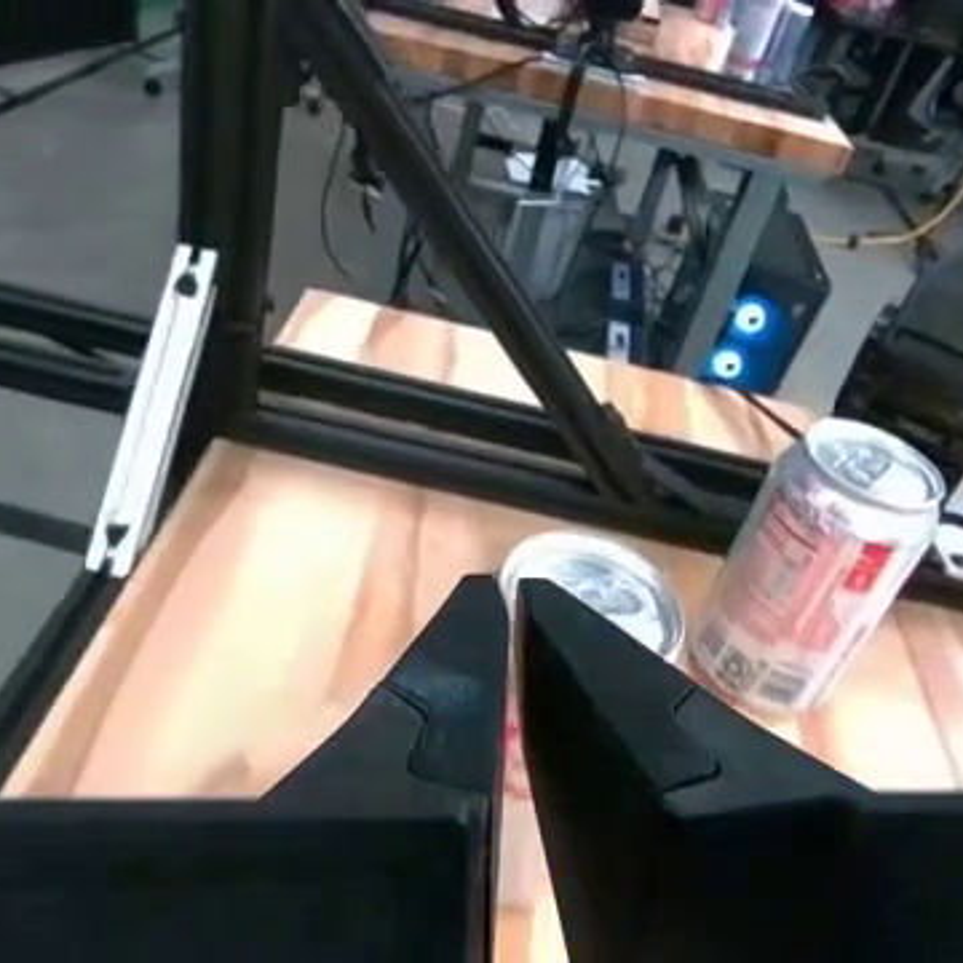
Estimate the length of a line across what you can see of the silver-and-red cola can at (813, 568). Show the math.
Physical size ≈ 6.3 cm
Edges: (744, 523), (883, 614)
Apparent size = √((883 - 744)² + (614 - 523)²) = 166 px
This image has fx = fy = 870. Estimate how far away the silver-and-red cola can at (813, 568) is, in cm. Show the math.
Depth = focal length · physical size / apparent size = 870 · 6.3 / 166 = 33.0 cm
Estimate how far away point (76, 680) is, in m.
0.34
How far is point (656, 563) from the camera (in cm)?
45.5
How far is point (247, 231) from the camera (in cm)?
39.8
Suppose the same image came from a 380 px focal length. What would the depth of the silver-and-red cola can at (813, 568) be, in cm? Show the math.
Depth = focal length · physical size / apparent size = 380 · 6.3 / 166 = 14.4 cm
